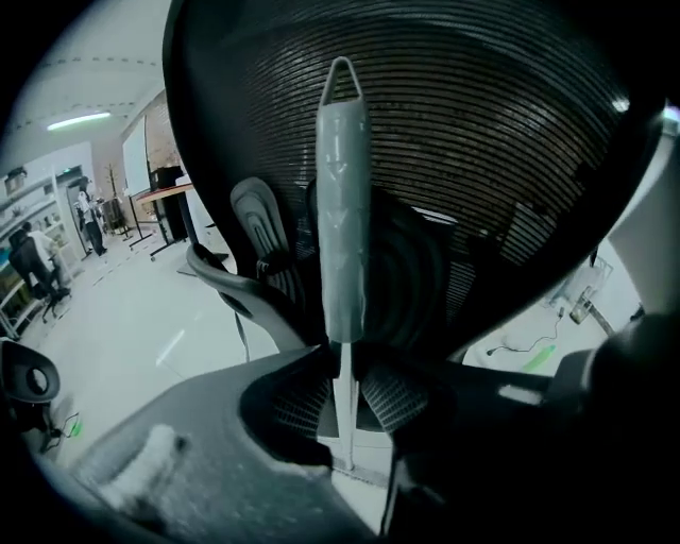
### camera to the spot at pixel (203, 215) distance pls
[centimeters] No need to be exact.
Approx. 151 centimeters.

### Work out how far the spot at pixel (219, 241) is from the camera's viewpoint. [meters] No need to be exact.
Approx. 1.62 meters.

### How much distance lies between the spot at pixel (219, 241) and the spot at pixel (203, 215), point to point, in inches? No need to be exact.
Approx. 15 inches.

